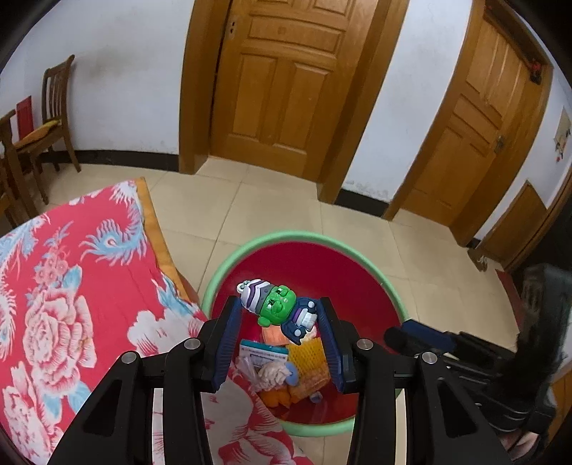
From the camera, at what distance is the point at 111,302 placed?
156 millimetres

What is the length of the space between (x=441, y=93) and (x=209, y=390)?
1381 millimetres

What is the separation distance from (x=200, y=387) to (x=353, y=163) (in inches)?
49.47

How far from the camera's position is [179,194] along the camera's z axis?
1108 mm

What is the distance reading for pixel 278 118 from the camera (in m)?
1.199

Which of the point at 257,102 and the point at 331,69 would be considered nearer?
the point at 331,69

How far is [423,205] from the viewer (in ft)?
4.837

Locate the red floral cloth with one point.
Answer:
[72, 286]

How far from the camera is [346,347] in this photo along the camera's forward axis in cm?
7.8

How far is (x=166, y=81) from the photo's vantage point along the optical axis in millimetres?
821

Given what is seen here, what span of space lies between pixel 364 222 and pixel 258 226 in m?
0.658

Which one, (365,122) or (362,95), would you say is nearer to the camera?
(362,95)

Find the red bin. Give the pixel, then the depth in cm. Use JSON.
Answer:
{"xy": [304, 247], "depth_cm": 30.3}

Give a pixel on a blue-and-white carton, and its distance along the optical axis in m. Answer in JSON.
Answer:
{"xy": [264, 355], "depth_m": 0.361}

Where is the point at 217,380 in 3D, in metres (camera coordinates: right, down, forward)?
(-0.023, 0.050, 0.068)

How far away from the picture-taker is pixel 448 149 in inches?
43.50

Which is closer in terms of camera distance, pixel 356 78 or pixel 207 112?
pixel 356 78

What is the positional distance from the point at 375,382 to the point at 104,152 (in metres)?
1.806

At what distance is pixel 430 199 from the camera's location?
1424 millimetres

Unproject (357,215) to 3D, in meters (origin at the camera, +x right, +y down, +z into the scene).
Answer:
(0.477, -0.182, 1.316)
